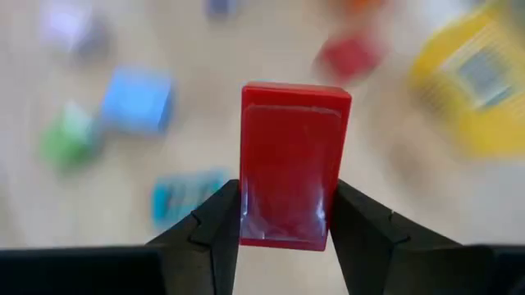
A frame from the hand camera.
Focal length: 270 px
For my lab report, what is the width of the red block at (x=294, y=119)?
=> Approx. 3.3 cm
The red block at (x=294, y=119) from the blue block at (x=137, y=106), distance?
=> Approx. 20.2 cm
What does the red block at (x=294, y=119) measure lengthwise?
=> Approx. 5.8 cm
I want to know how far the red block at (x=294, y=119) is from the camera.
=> Approx. 8.4 cm
